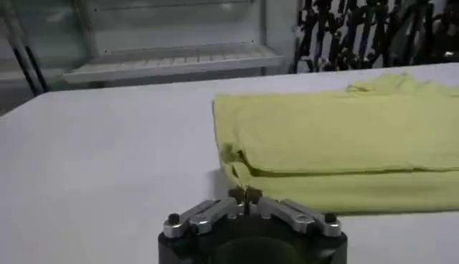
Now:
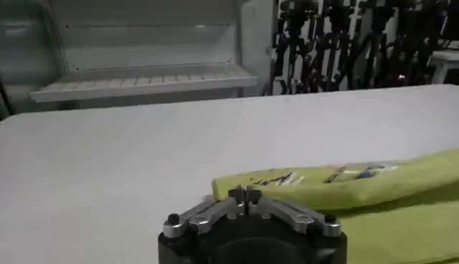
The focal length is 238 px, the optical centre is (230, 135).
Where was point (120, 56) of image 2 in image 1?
[146, 38]
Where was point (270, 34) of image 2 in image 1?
[296, 10]
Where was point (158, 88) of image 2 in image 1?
[180, 69]
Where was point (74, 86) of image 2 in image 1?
[102, 68]
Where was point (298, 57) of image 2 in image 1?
[327, 34]
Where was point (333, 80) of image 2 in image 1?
[365, 59]
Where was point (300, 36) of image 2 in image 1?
[330, 10]
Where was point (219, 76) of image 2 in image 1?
[241, 56]
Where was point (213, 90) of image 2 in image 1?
[236, 71]
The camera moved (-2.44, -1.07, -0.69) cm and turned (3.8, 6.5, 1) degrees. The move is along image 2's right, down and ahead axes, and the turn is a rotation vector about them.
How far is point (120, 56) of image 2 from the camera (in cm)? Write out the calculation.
Same point in image 1: (146, 38)
Lens distortion: small
With the camera's turn undone = (146, 38) rotated by (-3.8, -6.5, -1) degrees = (115, 54)
Shift in x = 115 − 120 = -5 px, too small to triangulate
Depth ≈ 121.2 cm
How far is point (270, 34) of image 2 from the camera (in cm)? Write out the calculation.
Same point in image 1: (296, 10)
Lens distortion: small
With the camera's turn undone = (296, 10) rotated by (-3.8, -6.5, -1) degrees = (264, 31)
Shift in x = 264 − 270 = -6 px, too small to triangulate
Depth ≈ 91.4 cm
